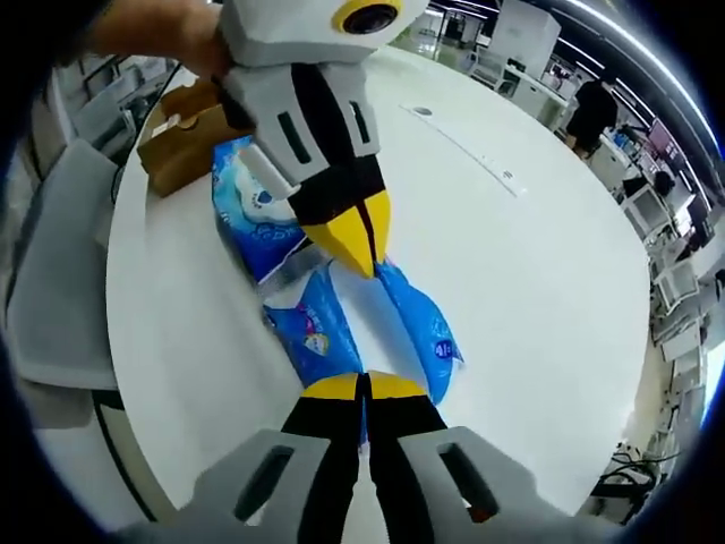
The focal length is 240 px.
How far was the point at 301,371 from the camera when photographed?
0.484 ft

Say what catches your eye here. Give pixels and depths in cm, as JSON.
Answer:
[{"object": "white table", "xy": [534, 296], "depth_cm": 21.8}, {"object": "brown shoe box", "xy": [181, 142], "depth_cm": 19.7}, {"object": "blue soft pack", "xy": [339, 313], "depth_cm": 14.0}]

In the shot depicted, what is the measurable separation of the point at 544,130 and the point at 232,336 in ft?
3.13

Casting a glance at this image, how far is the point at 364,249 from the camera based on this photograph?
128 mm

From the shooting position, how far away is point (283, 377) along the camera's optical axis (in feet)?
0.53

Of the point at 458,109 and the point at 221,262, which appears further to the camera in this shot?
the point at 458,109

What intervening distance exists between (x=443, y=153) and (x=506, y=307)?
24.5cm

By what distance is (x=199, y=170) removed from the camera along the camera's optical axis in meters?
0.25

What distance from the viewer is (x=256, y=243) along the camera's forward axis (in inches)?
7.14

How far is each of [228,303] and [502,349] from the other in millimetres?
253

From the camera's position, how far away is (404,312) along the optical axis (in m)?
0.15

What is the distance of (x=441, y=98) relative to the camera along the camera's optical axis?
0.47 metres

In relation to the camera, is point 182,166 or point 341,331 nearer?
point 341,331

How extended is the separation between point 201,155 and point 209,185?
0.143 ft

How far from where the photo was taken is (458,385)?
170 millimetres

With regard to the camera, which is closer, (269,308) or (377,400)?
(377,400)

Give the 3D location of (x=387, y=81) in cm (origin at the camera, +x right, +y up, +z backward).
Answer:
(6.5, 49.1, -48.5)

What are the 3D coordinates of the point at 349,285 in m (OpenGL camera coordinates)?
(-0.012, -0.015, -0.204)
